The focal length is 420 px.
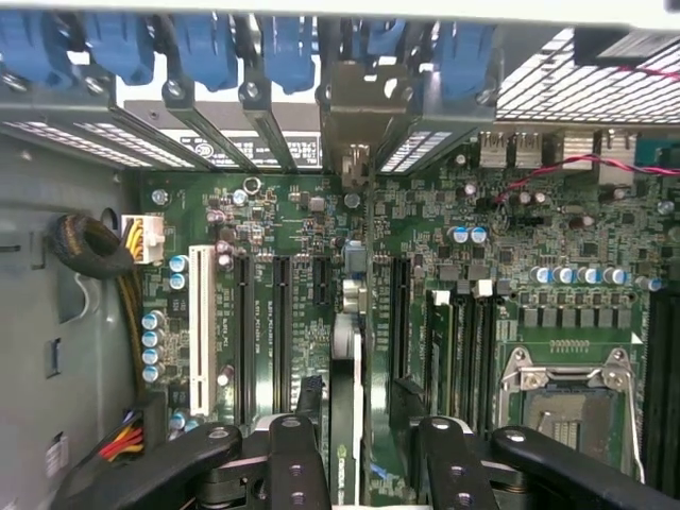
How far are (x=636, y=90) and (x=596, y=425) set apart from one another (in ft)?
0.581

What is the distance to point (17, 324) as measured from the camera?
0.467 feet

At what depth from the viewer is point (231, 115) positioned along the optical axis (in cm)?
12.0

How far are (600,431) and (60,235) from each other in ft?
0.917

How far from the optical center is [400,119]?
0.378ft

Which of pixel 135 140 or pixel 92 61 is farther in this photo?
pixel 135 140

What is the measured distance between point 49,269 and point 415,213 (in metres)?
0.166

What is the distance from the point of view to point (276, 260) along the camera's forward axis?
0.717 ft

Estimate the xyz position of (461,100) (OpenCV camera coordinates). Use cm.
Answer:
(3.3, -4.2, 11.0)

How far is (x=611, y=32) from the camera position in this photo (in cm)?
8.0

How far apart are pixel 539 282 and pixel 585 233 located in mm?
39

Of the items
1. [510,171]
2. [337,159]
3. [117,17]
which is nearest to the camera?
[117,17]

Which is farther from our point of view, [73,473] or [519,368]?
[519,368]

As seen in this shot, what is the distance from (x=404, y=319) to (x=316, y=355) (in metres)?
0.051

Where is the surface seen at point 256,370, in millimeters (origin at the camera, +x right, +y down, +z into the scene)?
(-44, 58, 221)

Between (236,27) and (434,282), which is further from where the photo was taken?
(434,282)

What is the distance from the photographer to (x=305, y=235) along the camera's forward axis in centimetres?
22.0

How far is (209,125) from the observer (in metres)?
0.130

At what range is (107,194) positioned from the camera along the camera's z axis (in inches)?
7.77

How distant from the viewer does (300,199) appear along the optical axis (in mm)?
219

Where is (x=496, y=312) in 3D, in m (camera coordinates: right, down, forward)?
(0.084, 0.028, 0.223)

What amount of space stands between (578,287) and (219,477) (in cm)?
20.9

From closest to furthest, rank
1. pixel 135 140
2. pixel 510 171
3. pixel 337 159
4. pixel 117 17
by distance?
pixel 117 17, pixel 135 140, pixel 337 159, pixel 510 171
